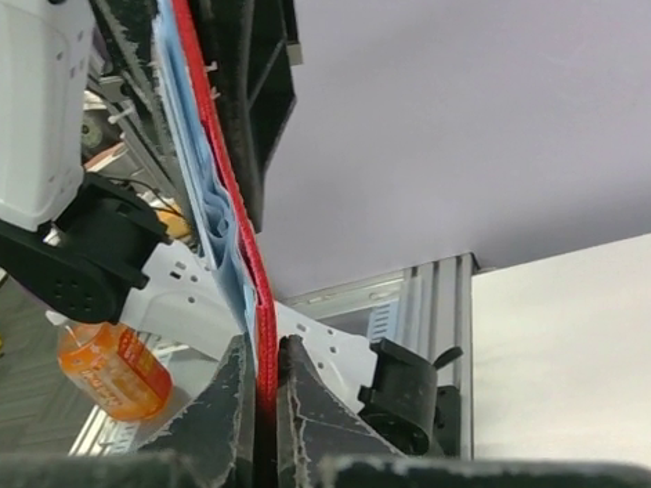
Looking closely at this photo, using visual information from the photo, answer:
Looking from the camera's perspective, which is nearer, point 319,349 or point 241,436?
point 241,436

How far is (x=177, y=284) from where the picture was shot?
43.1 centimetres

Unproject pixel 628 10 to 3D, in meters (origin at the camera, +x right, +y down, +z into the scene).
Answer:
(0.271, -0.210, 0.575)

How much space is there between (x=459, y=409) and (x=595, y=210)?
291mm

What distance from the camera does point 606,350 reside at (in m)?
0.575

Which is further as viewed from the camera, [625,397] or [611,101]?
[611,101]

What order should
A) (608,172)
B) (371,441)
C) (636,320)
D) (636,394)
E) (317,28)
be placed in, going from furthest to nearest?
(608,172) → (317,28) → (636,320) → (636,394) → (371,441)

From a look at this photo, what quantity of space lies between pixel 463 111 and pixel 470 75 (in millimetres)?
40

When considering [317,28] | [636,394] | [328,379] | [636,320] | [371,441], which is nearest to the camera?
[371,441]

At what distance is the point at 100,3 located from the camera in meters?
0.181

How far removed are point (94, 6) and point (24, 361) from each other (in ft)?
10.751

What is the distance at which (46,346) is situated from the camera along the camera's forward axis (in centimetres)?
301.7

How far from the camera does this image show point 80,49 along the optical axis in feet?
1.090

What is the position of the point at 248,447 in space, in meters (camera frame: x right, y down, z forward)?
(-0.011, 0.028, 0.082)

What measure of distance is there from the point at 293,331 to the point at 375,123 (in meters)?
0.317

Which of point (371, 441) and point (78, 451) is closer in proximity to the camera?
point (371, 441)

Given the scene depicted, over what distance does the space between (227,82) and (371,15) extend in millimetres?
468

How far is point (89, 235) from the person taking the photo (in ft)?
1.381

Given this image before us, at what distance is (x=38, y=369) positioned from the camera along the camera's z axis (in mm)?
2857

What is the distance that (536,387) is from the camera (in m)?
0.577

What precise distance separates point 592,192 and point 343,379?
0.407m

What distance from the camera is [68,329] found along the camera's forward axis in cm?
74.9

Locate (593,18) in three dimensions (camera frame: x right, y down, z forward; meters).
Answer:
(0.245, -0.207, 0.584)
